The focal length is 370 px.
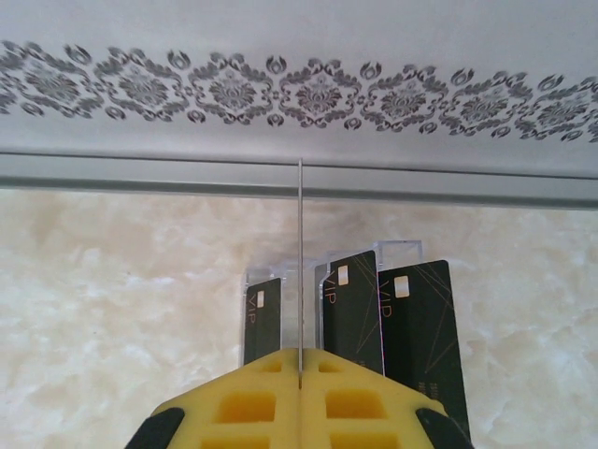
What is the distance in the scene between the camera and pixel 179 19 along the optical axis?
7.60 inches

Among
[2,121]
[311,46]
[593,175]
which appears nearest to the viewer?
[311,46]

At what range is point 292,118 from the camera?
0.269 m

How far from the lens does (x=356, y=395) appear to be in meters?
0.071

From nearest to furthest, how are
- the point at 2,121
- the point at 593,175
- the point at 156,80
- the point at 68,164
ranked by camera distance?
the point at 156,80 → the point at 2,121 → the point at 68,164 → the point at 593,175

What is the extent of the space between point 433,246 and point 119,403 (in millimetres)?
261

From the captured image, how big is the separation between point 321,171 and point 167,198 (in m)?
0.134

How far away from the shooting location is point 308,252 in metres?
0.292

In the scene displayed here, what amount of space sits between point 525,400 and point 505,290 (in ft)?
0.267

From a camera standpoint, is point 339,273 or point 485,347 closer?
point 339,273

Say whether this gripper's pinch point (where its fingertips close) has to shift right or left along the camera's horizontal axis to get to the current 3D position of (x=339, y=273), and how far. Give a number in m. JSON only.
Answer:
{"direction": "right", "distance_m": 0.023}

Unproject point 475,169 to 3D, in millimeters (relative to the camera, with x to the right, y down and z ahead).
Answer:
(163, -54, 339)

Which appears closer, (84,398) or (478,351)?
(84,398)

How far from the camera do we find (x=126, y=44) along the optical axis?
20.8 cm

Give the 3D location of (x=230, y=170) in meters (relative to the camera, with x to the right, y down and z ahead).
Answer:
(-0.061, -0.051, 0.325)

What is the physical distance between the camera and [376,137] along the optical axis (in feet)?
0.966

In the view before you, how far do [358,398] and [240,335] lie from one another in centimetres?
21.0

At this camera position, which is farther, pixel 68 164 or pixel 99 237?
pixel 68 164

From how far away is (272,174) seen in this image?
0.328 meters

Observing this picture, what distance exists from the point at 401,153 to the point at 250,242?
0.489ft

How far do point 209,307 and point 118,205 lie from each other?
0.364 ft

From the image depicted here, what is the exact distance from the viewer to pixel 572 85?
23.5 centimetres

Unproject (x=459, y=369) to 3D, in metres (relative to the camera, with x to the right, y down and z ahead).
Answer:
(0.073, 0.064, 0.166)

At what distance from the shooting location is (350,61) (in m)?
0.219

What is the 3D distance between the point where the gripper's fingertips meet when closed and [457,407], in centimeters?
10.9

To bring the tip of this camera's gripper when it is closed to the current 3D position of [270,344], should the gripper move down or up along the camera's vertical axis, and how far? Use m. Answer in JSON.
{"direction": "down", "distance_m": 0.038}

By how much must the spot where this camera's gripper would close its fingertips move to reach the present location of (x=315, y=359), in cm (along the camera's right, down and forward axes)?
(0.3, -0.6, -1.1)
